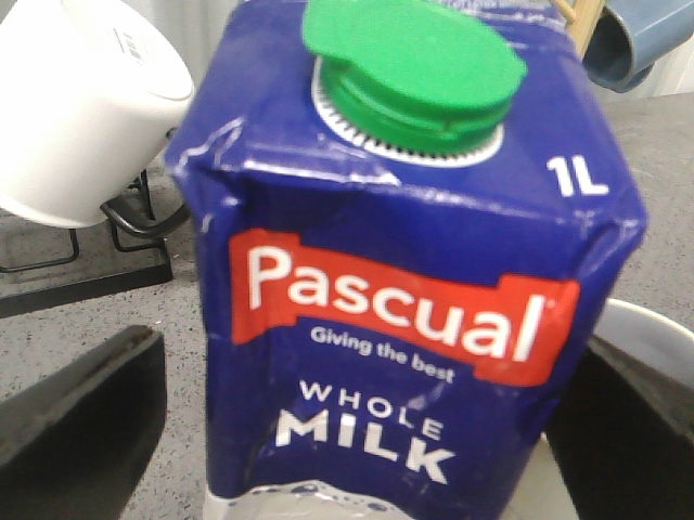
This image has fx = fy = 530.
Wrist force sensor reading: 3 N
[request] What is the distance between the camera and the spot at pixel (351,299) in centimetres?
[reply] Roughly 6.4 cm.
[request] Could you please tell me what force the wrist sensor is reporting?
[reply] The wrist force sensor is reporting 3 N.
[request] Roughly how far is the milk located at (401,294) from the spot at pixel (20,265) in the actual scene in centimetres?
[reply] Roughly 33.6 cm.
[request] Depth to the spot at pixel (493,153), please. Use centimetres.
[reply] Roughly 6.1 cm.
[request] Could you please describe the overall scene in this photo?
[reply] A blue carton with a green cap and a red brand banner stands upright on a speckled grey surface, between the dark, blurry fingers of a gripper. A white mug rests tilted on a black wire rack to the left, and a blue-grey mug is partly visible at the top right. Part of a round white item can also be seen behind the carton on the right.
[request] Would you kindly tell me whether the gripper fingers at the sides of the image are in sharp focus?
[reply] No, the gripper fingers at the sides look blurry.
[request] Depth of the milk located at (401,294) from the viewer in centimetres?
[reply] Roughly 6.3 cm.
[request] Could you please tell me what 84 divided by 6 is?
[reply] It is 14.
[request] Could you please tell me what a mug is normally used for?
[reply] A mug is normally used for drinking beverages such as coffee or tea.
